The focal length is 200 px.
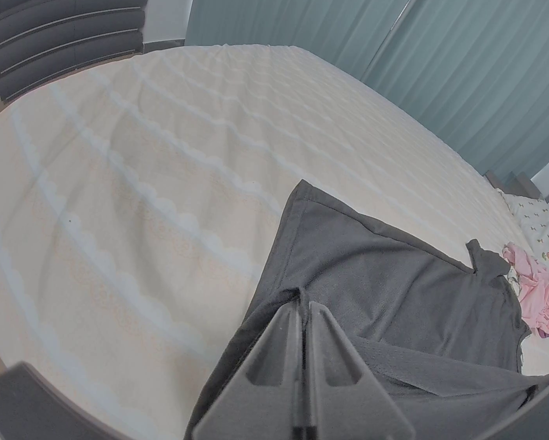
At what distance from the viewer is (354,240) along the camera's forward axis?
0.729 ft

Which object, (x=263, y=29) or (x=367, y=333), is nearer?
(x=367, y=333)

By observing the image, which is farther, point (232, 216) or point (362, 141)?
point (362, 141)

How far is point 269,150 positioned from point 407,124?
803 millimetres

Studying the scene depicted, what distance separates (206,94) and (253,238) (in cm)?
29.5

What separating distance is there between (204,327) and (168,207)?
0.113m

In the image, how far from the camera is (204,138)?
0.256 m

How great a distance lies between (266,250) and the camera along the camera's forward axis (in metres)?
0.194

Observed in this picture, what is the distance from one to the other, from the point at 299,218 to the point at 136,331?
0.590ft

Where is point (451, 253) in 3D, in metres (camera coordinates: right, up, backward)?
(0.327, -0.070, -0.292)

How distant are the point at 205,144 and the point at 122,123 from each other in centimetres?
12.3

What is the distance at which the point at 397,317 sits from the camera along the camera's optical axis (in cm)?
18.3

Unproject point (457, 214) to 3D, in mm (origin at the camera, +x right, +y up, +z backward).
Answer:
(467, 6, -395)

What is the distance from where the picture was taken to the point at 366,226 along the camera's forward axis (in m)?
0.248

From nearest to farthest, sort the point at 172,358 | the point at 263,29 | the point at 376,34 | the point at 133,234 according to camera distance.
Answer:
the point at 172,358, the point at 133,234, the point at 376,34, the point at 263,29

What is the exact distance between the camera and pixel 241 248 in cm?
18.7

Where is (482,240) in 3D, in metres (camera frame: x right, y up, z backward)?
(0.547, -0.069, -0.372)

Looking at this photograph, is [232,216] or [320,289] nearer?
[320,289]

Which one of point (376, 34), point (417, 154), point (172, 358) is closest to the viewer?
point (172, 358)

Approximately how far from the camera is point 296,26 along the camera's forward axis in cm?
107.7

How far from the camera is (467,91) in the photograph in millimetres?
803

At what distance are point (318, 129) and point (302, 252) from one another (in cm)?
28.0

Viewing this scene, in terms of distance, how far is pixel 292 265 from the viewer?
188 mm
